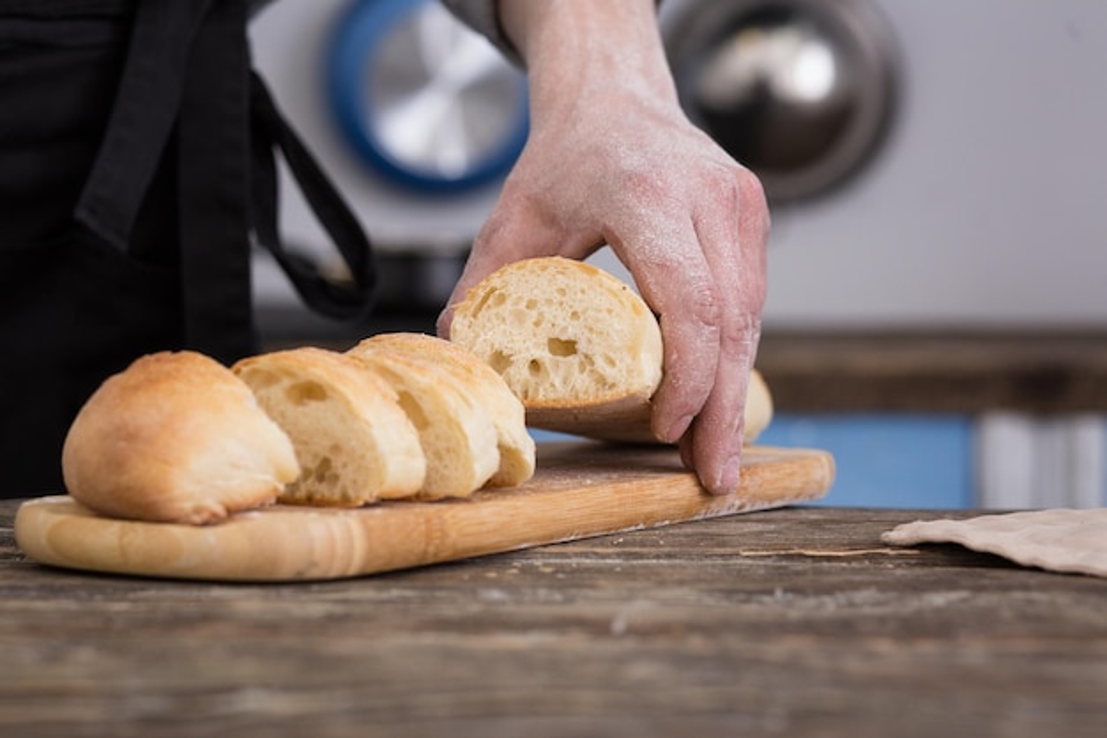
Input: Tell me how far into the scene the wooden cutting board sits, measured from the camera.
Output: Around 76.1 cm.
